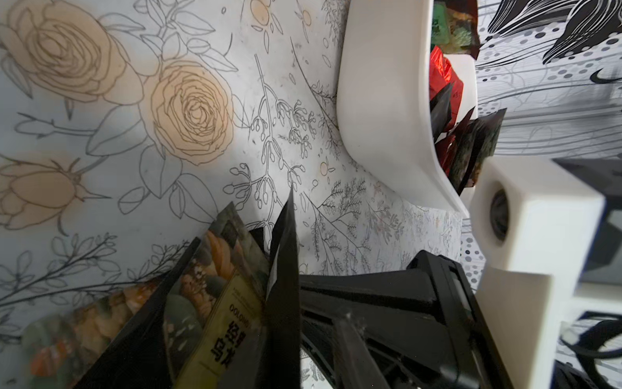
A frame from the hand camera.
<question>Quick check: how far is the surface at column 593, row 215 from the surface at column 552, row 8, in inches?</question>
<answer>26.0 in</answer>
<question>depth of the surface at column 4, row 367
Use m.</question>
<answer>0.065 m</answer>
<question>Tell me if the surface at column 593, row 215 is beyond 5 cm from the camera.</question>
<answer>yep</answer>
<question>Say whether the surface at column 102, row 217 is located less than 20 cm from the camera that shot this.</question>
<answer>yep</answer>
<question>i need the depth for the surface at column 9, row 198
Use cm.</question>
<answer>6.4 cm</answer>
